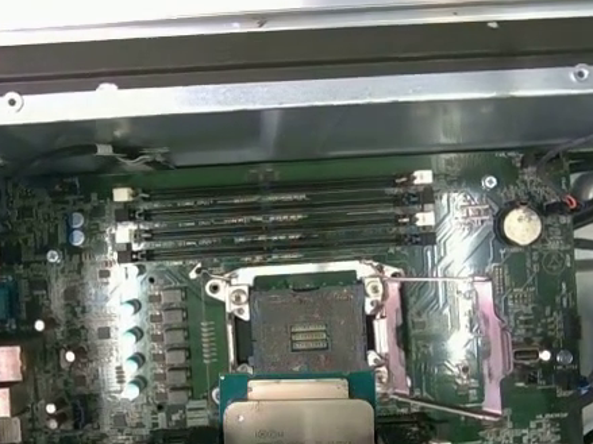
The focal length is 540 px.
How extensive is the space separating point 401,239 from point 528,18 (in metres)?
0.155

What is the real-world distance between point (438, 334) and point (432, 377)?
0.91 inches

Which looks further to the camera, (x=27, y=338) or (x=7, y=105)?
(x=27, y=338)

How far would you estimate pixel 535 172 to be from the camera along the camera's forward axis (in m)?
0.285

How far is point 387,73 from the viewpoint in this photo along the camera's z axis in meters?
0.132

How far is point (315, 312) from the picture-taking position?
10.87 inches

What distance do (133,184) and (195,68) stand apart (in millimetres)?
157

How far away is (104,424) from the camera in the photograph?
27.0 cm

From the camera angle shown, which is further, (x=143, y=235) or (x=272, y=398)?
(x=143, y=235)

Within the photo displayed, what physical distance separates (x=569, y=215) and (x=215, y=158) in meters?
0.189

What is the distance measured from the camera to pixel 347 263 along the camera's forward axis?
280 millimetres

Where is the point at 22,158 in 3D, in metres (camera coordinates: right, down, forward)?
(-0.114, -0.026, 0.217)

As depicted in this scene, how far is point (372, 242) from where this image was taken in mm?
280

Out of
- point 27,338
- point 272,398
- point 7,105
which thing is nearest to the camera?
point 7,105

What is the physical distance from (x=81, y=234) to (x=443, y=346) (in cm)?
19.7

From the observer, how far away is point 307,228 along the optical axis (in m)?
0.279

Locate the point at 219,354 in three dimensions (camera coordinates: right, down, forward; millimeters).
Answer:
(-40, 69, 275)

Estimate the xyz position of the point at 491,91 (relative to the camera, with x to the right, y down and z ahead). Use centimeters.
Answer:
(4.8, -3.2, 13.5)

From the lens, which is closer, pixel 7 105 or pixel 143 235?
pixel 7 105

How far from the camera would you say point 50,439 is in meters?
0.264

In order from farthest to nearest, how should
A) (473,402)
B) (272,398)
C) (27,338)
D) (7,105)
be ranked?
(473,402), (27,338), (272,398), (7,105)

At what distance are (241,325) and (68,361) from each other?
0.091m

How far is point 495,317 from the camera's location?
285 mm
